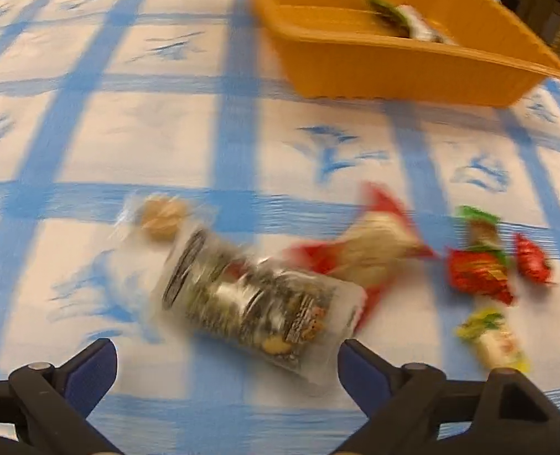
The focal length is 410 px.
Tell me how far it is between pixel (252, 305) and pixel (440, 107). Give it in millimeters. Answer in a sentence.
It comes to 238 mm.
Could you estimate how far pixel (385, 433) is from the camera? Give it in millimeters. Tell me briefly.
68 mm.
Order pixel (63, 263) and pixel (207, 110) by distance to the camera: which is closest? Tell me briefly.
Pixel (63, 263), it seems.
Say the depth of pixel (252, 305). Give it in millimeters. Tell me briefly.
163 mm or so.
